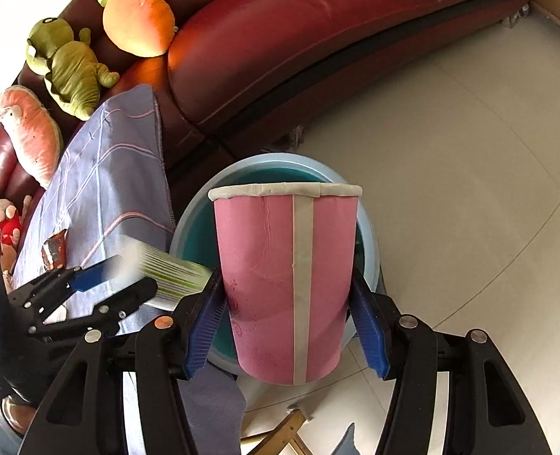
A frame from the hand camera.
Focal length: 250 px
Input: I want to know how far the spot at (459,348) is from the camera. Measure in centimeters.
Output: Roughly 6.2 cm from the viewpoint.
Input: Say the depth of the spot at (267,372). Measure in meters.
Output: The camera is 0.099 m from the spot at (267,372).
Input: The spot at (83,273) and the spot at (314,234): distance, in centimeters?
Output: About 20.3 cm, straight-line.
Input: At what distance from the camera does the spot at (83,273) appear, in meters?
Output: Somewhere near 0.168 m.
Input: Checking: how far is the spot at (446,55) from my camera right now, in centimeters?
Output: About 64.8 cm from the camera.
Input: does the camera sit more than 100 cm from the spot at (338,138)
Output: no
